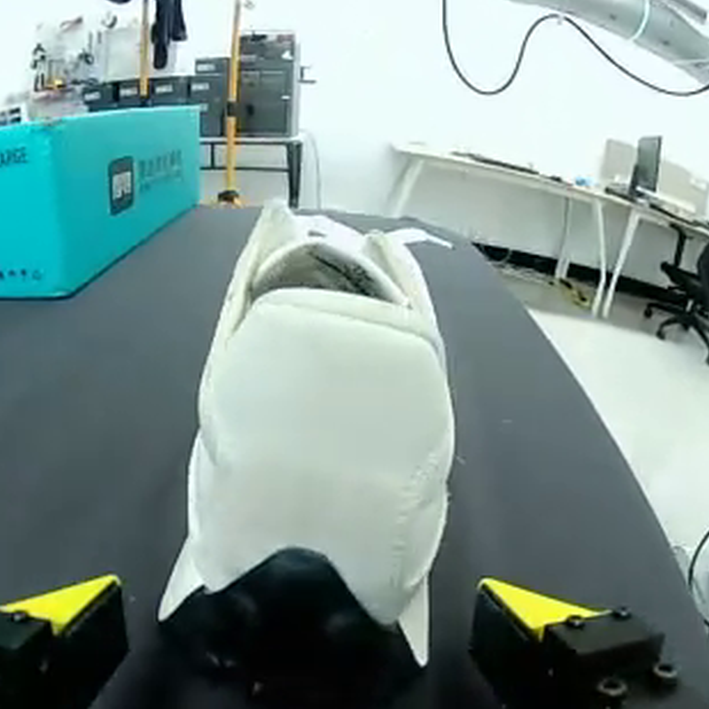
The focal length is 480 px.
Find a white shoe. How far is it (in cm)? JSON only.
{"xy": [324, 441], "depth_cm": 8.9}
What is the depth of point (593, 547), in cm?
18.9
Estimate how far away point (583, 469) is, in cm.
23.5
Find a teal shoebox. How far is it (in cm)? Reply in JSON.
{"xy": [14, 212], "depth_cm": 32.6}
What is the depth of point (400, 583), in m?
0.101
